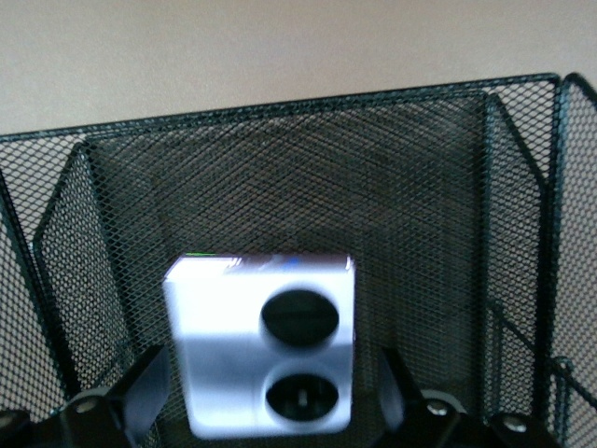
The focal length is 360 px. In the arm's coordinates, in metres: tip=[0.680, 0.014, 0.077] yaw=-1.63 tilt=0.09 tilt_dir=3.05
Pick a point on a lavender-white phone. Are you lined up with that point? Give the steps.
Lavender-white phone: pixel (261, 344)
Going straight down, the gripper lands at: (277, 356)
Gap right in the picture ≈ -0.006 m
Gap up in the picture ≈ 0.013 m
Picture right, in the arm's axes = (cos(yaw), sin(yaw)) = (cos(-1.63), sin(-1.63)) = (-0.059, -0.998)
Picture up, in the arm's axes = (-sin(yaw), cos(yaw)) = (0.998, -0.059)
Move = gap right * picture right + gap up * picture up = -0.006 * (-0.059, -0.998) + 0.013 * (0.998, -0.059) = (0.013, 0.005) m
Target = tip + move = (0.680, 0.014) + (0.013, 0.005) = (0.693, 0.019) m
Length of the move = sqrt(0.013^2 + 0.005^2) = 0.014 m
Lined up (within 0.02 m)? 0.014 < 0.02, so yes
